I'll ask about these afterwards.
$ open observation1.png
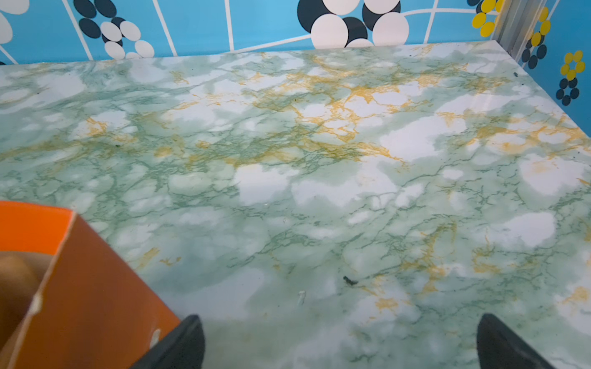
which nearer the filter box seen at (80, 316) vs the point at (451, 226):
the filter box seen at (80, 316)
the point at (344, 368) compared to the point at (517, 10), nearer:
the point at (344, 368)
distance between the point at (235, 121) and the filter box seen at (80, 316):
22.4 cm
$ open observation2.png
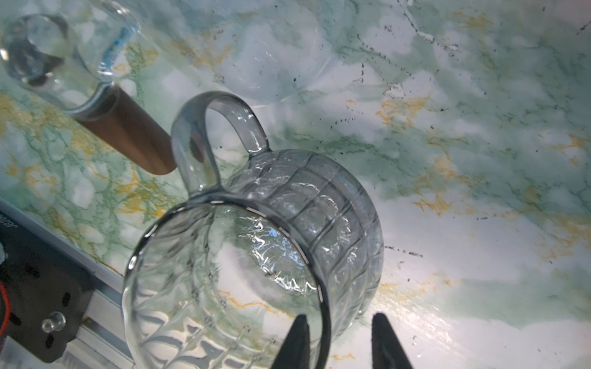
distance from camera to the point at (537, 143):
14.2 cm
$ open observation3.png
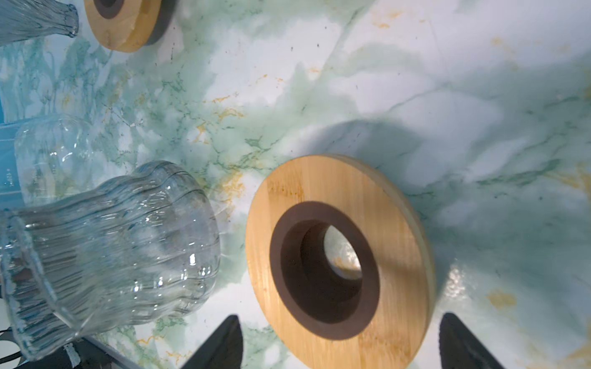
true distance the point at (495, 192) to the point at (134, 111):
29.3 cm
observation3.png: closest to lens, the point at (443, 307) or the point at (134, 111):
the point at (443, 307)
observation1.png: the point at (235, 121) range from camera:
29.5 cm
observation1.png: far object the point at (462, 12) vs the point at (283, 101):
the point at (462, 12)
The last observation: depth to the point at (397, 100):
12.1 cm
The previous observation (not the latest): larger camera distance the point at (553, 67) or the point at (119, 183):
the point at (119, 183)
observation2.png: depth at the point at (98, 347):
24.8 cm
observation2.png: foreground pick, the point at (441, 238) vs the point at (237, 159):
the point at (441, 238)
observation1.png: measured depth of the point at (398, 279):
17.4 cm
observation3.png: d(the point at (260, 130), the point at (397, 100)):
8.9 cm
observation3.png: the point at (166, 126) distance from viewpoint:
24.8 cm
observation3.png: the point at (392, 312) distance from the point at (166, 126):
22.0 cm
